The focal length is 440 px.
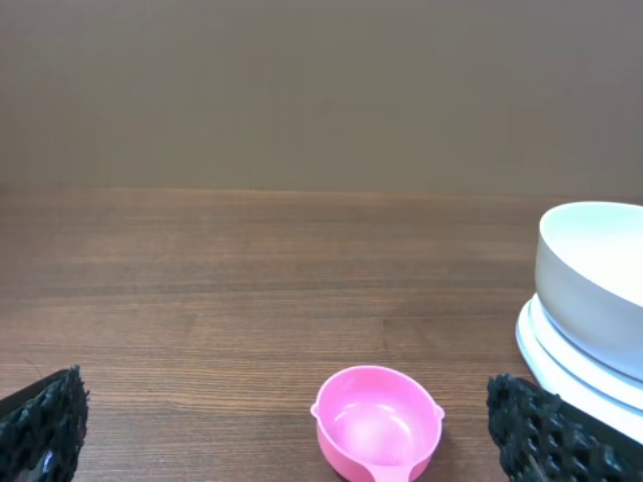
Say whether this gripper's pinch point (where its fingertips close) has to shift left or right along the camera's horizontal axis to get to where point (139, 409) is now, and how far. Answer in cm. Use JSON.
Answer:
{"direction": "left", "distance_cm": 11.7}

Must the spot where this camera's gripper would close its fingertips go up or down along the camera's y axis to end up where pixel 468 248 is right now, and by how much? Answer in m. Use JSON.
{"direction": "up", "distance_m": 0.025}

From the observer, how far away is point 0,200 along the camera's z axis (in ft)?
1.794

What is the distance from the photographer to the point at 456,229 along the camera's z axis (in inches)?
21.43

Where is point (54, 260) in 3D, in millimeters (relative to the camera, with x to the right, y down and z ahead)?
(-278, 20, 435)

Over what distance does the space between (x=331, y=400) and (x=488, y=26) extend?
1.591ft

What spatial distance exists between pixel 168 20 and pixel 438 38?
1.074ft

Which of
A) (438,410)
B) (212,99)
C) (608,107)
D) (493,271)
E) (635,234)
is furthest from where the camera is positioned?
(608,107)

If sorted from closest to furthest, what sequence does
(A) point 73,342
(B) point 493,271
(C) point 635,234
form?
(A) point 73,342 < (C) point 635,234 < (B) point 493,271

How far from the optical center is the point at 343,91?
1.840 ft

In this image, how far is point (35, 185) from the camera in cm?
59.0

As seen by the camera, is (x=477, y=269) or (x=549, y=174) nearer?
(x=477, y=269)

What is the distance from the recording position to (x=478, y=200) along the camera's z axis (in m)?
0.626

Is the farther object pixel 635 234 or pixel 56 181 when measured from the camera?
pixel 56 181

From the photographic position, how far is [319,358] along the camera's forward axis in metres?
0.341

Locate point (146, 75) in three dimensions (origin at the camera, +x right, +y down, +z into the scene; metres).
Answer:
(-0.221, -0.209, 0.536)

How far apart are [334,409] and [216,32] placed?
45.2 centimetres

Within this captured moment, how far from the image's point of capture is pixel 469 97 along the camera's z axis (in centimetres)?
57.5

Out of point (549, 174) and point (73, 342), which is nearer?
point (73, 342)

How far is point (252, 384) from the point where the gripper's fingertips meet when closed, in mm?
233

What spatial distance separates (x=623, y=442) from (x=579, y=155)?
2.162ft

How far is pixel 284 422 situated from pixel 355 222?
302mm

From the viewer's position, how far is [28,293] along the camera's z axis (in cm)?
38.5

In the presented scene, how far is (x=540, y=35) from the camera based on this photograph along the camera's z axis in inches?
21.38

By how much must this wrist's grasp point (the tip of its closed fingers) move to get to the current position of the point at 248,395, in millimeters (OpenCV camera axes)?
(-46, 75, 209)

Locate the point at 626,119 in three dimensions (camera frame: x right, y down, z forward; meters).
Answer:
(0.412, -0.164, 0.605)

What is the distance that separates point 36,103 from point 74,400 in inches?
23.35
